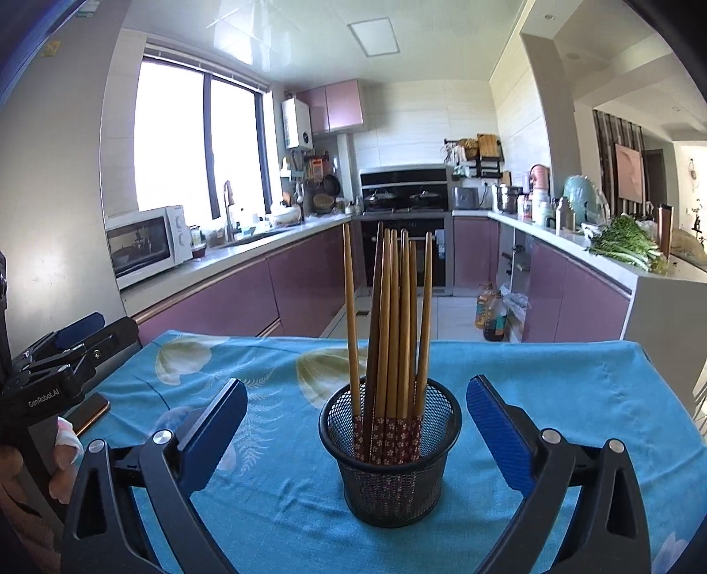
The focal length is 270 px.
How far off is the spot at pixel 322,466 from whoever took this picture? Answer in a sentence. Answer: Looking through the camera, the spot at pixel 322,466 is about 22 cm away.
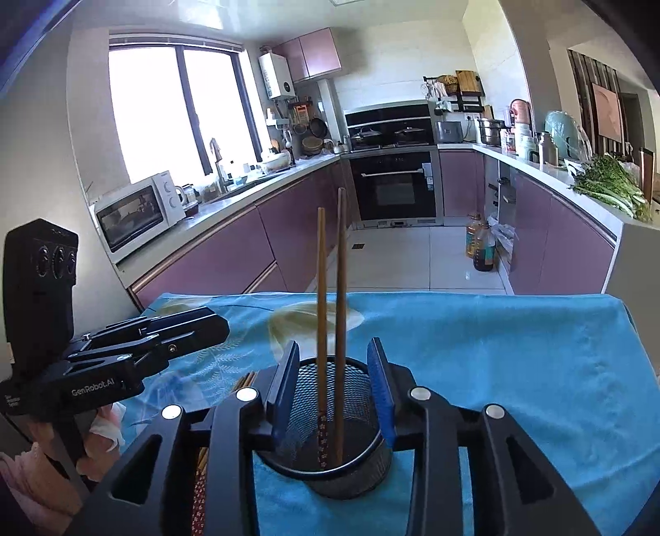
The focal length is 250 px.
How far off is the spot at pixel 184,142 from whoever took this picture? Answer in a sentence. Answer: Looking through the camera, the spot at pixel 184,142 is about 137 cm away.
